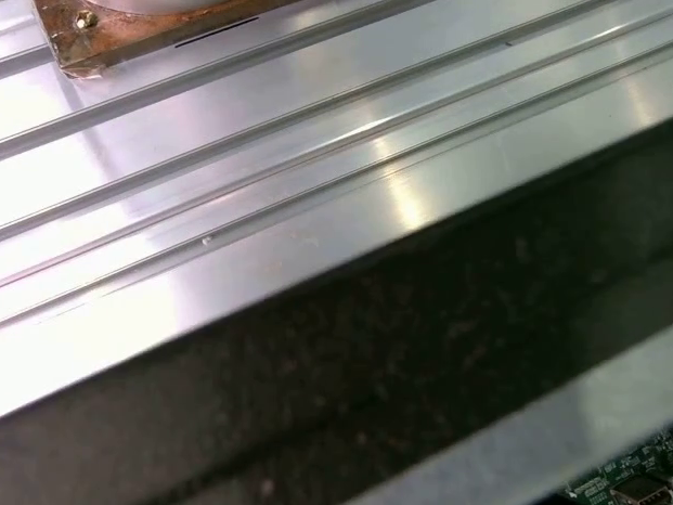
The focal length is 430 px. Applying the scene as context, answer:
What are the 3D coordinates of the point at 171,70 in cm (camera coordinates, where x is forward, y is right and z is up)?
(21.0, -8.1, 8.9)

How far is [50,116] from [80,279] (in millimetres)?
80

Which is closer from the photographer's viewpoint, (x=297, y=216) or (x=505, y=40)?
(x=297, y=216)

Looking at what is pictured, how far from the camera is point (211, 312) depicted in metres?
0.19

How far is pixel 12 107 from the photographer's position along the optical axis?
0.659 ft

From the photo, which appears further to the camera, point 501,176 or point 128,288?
point 501,176

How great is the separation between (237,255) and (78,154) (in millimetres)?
89

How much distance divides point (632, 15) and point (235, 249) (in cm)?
25.5

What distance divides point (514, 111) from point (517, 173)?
0.04 m

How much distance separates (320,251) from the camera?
0.20 metres

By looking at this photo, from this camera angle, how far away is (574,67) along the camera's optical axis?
23.4 cm

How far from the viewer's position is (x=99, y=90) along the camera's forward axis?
0.20 meters

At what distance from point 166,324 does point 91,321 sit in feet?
0.11

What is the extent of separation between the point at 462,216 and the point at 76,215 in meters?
0.18

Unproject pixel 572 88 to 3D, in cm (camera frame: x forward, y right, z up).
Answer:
(23.2, 12.8, 8.9)

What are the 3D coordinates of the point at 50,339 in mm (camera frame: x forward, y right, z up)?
(186, -127, -39)

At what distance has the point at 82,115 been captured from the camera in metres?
0.20

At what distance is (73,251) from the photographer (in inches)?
7.62

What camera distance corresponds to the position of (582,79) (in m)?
0.23

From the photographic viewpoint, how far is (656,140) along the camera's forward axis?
0.23m

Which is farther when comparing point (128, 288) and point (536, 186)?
point (536, 186)
